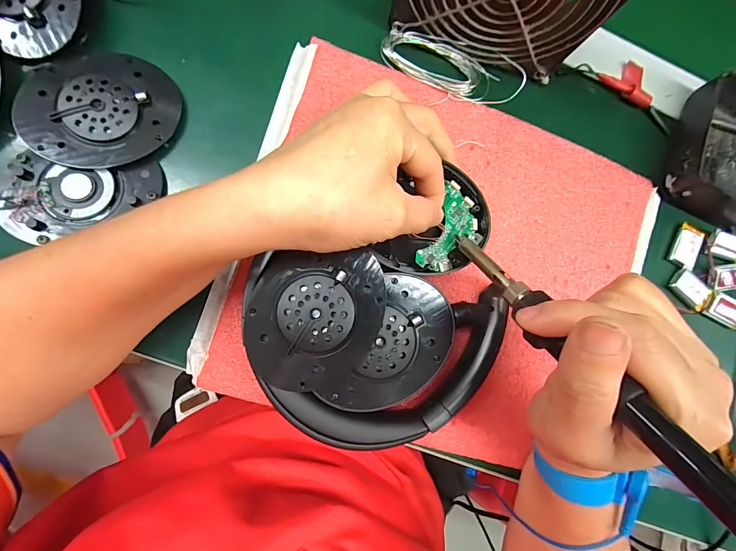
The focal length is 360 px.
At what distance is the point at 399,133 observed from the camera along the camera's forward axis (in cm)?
16.4

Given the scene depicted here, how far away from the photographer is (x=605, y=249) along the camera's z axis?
26.2cm

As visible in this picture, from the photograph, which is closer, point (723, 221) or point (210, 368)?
point (210, 368)

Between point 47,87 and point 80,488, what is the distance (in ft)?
0.781

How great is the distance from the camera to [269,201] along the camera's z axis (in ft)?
0.486

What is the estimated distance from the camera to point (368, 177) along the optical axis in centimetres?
15.8

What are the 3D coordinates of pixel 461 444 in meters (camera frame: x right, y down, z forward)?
(0.062, 0.112, 0.241)

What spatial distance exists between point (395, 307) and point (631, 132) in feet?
0.781

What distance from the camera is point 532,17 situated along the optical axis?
216mm

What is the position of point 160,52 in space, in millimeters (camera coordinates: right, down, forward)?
(-131, -141, 230)

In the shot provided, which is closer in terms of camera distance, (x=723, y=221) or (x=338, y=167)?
(x=338, y=167)

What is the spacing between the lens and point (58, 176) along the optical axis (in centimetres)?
21.2

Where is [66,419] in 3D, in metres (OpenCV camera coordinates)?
(-0.720, 0.345, 0.869)

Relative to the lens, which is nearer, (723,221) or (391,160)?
(391,160)

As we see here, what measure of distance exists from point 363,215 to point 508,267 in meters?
0.136

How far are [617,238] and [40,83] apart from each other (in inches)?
15.08

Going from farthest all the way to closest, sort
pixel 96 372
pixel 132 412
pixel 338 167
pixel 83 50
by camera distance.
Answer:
pixel 132 412 → pixel 83 50 → pixel 96 372 → pixel 338 167

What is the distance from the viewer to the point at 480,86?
0.838 feet

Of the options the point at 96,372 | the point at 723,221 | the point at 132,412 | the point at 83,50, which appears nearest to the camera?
the point at 96,372

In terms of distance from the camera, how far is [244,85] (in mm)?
239

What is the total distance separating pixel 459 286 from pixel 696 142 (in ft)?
0.649

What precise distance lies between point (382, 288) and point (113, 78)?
20.4cm

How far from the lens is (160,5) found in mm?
233
